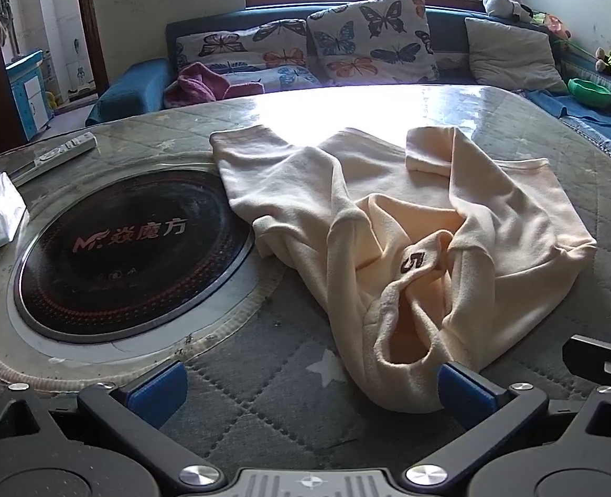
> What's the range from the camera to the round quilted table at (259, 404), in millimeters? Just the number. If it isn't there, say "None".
182
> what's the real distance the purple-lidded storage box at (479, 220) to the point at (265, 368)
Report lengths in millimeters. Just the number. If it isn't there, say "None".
None
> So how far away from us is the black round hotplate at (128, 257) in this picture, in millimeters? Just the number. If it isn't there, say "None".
279
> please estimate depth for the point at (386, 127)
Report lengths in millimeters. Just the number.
463
